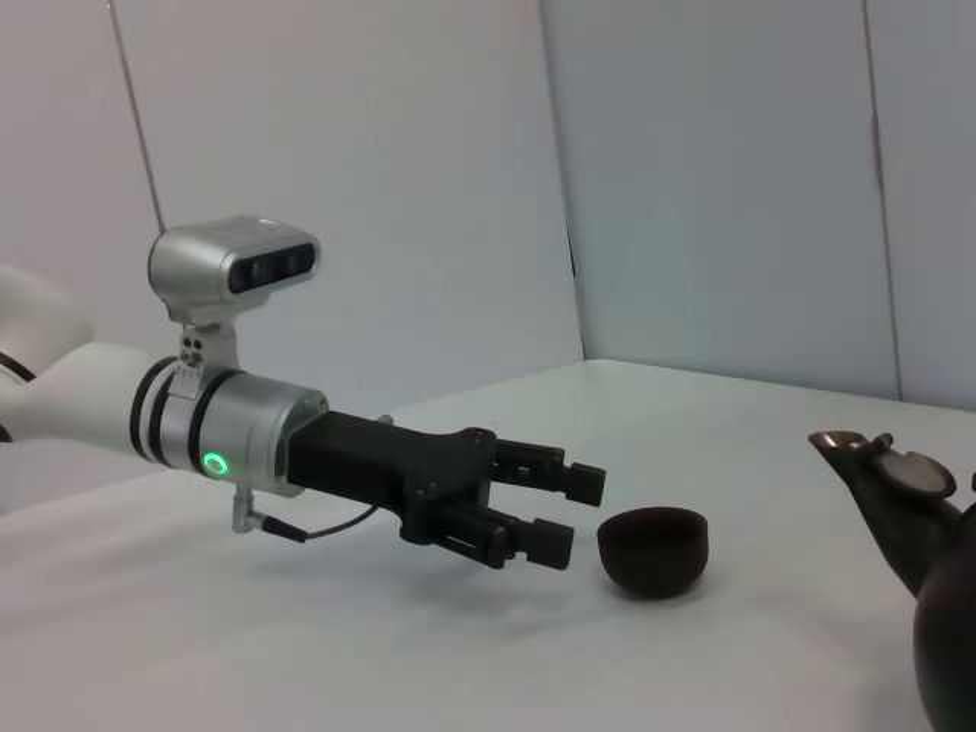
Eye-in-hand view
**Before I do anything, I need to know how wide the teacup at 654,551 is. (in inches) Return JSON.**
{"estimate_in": 1.9}

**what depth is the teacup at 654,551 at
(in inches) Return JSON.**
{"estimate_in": 16.7}

